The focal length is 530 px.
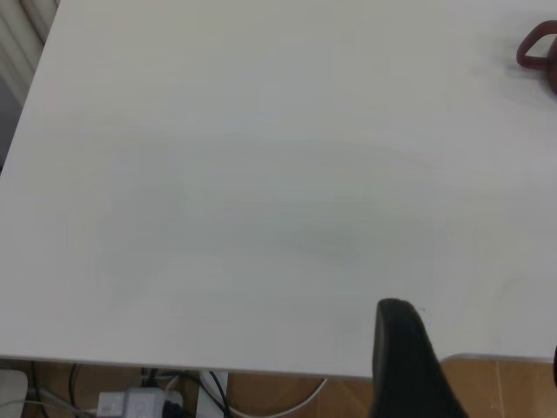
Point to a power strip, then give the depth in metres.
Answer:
(130,401), 1.019 metres

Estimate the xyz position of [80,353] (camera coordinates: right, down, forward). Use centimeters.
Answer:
(-17.3, 11.8, 45.6)

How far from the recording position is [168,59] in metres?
0.594

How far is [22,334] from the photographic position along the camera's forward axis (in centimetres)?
46.5

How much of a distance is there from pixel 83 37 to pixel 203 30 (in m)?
0.134

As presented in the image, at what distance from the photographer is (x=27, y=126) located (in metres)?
0.558

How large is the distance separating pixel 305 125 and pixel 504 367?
2.737ft

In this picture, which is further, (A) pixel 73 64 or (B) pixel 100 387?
(B) pixel 100 387

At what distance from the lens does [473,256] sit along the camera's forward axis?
0.491 meters

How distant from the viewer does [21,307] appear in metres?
0.475

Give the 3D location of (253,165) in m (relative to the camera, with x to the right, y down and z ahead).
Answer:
(-0.031, -0.051, 0.535)

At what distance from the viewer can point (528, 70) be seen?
58.3 centimetres

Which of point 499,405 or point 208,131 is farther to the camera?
point 499,405

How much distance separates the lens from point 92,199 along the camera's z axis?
0.520 meters

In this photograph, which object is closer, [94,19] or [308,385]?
[94,19]

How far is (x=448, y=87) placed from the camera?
0.573 metres

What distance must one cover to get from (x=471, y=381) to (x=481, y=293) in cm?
73.5

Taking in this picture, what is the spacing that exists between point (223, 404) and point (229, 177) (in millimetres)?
741
